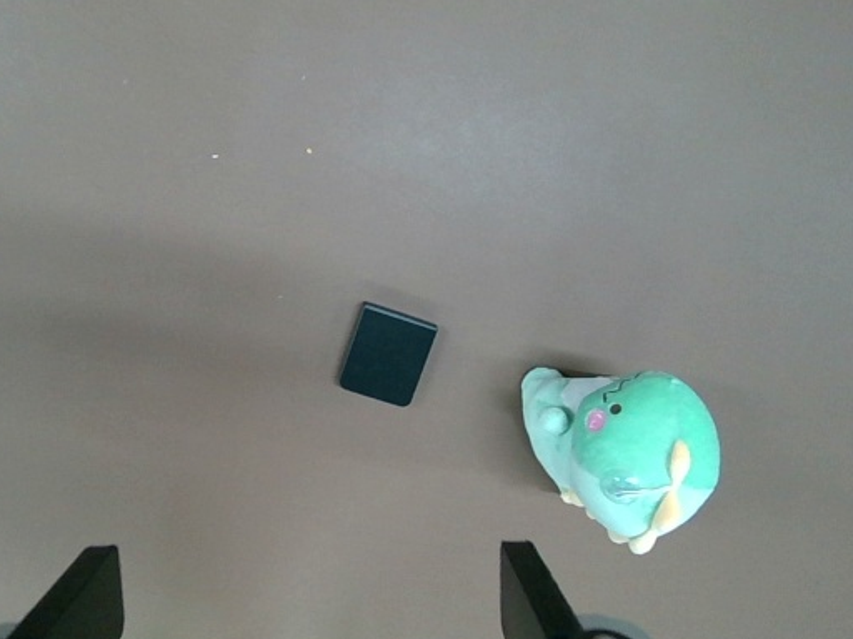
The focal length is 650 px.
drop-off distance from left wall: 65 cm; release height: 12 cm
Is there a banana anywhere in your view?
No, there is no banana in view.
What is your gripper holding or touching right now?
My gripper isn't holding or touching anything.
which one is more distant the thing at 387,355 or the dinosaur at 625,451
thing at 387,355
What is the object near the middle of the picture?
a small dark, flat rectangular object
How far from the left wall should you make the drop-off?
65 cm
